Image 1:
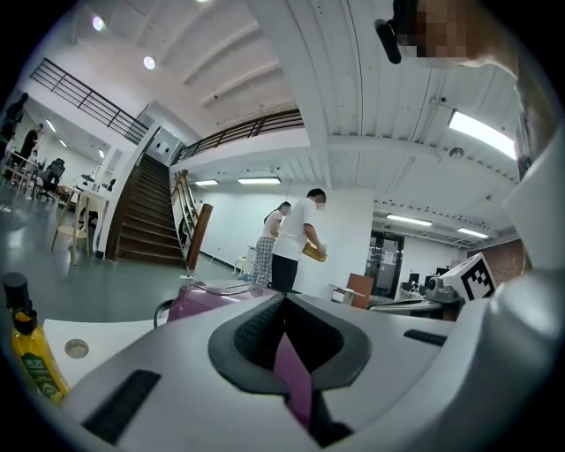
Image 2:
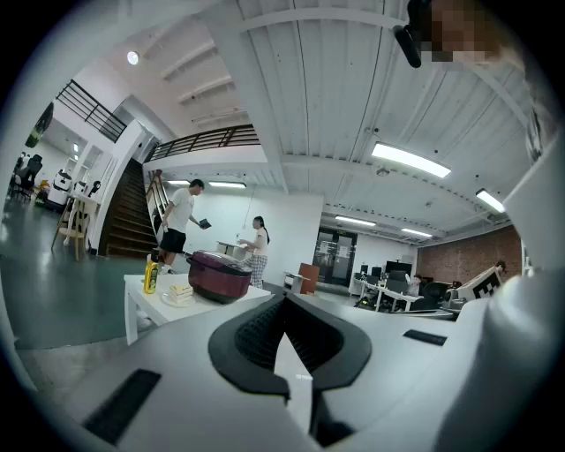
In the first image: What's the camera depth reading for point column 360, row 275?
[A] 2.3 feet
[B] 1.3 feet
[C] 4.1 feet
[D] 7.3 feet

D

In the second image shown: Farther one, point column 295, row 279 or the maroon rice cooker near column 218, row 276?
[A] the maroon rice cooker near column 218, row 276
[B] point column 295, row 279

B

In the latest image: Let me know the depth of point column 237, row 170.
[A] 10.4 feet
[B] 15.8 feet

A

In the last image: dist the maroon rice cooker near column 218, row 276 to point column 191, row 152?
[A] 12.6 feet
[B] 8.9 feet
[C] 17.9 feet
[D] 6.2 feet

A

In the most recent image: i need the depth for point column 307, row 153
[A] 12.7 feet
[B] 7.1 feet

B

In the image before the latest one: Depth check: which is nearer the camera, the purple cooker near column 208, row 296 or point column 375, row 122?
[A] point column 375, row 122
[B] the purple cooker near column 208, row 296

B

